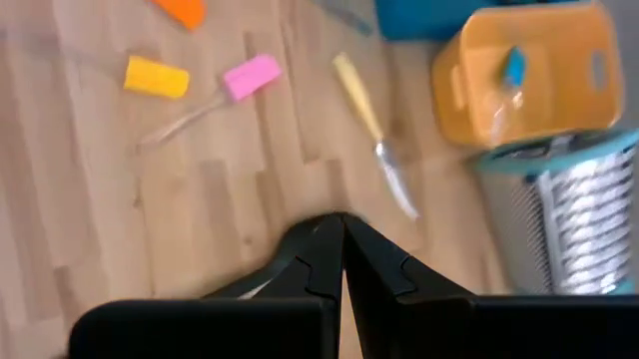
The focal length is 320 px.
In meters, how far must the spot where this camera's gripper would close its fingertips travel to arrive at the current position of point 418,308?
0.055

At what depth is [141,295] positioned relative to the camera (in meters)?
0.330

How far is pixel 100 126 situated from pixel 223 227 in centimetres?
16.0

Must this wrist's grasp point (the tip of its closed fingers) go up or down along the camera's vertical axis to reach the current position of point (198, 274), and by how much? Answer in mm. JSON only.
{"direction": "down", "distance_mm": 85}

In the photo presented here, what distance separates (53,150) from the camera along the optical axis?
0.315 m

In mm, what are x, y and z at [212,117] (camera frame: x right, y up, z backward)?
(-114, 64, -348)

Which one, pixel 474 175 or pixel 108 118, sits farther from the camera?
pixel 474 175

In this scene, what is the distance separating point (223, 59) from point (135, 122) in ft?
0.369

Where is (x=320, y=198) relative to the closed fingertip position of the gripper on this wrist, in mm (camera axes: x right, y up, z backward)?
(-8, -7, -264)

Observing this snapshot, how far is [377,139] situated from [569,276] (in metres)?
0.249

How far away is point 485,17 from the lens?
0.357 meters

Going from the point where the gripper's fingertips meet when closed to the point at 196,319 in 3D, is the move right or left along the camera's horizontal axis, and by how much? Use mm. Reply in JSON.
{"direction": "left", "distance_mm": 23}

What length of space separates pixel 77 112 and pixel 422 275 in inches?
14.68

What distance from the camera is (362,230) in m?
0.093

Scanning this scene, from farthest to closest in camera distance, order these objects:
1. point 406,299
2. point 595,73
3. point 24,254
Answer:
point 595,73 → point 24,254 → point 406,299

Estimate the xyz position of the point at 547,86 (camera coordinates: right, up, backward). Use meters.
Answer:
(0.308, 0.122, -0.432)

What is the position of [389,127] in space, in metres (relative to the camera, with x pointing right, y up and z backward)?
(0.086, 0.060, -0.393)

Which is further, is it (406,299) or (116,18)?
(116,18)

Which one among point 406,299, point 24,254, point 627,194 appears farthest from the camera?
point 627,194

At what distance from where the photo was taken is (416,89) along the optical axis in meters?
0.402

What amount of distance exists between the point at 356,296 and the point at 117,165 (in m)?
0.323

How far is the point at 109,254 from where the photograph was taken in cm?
32.4

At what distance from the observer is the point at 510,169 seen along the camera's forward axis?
0.337 meters

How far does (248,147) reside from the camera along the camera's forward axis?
356 millimetres

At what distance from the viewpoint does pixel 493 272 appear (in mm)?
421

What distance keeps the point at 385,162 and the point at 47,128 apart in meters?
0.355

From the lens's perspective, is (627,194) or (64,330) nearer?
(64,330)
